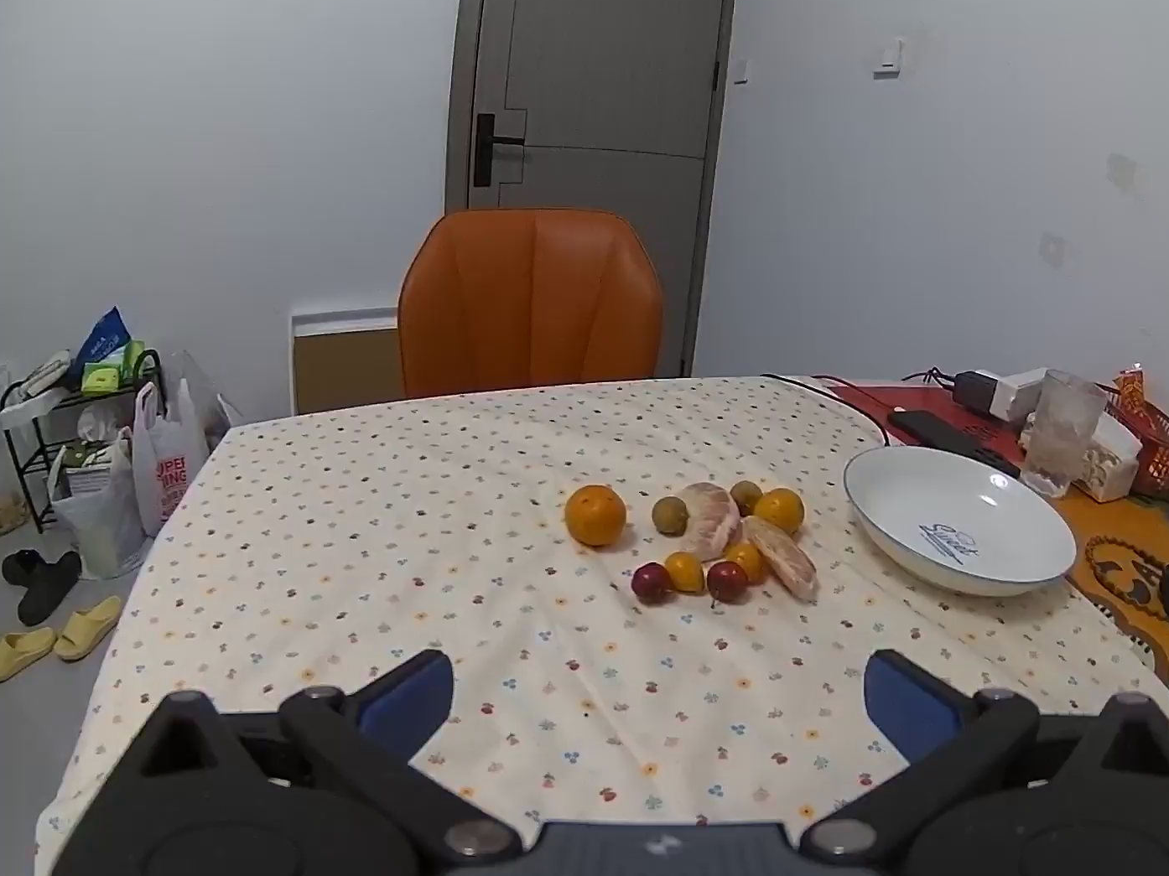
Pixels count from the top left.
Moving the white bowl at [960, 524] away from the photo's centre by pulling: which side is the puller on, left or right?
right
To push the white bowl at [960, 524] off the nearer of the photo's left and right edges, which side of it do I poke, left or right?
left
